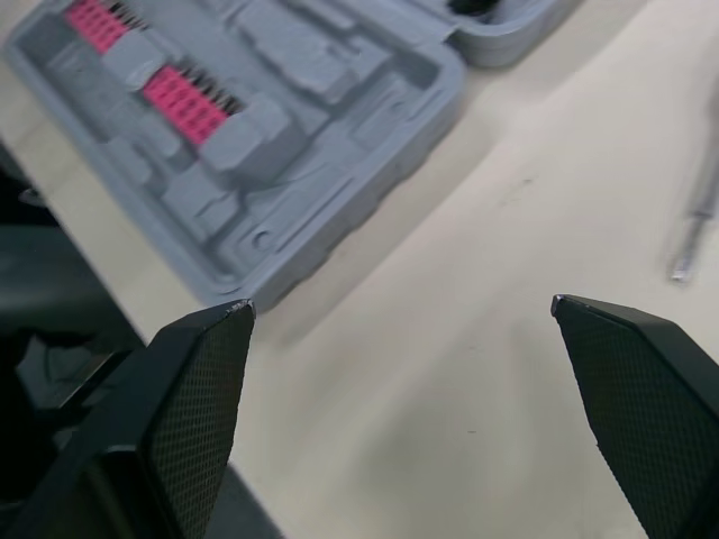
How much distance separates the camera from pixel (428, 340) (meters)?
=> The depth is 0.138 meters.
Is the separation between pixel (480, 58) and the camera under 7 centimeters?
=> No
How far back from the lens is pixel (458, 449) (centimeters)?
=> Looks like 12.6 centimeters.
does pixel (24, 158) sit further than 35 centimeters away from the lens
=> No
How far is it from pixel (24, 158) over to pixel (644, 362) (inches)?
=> approx 10.4 inches
